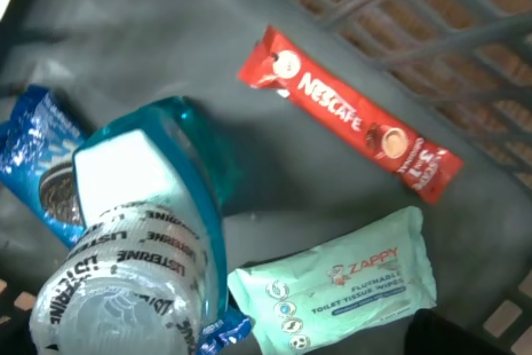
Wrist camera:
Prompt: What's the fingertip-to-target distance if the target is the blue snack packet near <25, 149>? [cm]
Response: Approximately 17.1 centimeters.

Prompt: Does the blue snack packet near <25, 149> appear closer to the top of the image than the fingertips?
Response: Yes.

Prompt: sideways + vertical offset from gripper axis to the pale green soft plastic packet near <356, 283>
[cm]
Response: Right by 8.2 centimeters, down by 8.1 centimeters.

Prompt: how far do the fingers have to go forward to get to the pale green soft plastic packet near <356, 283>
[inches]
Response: Approximately 4.6 inches.

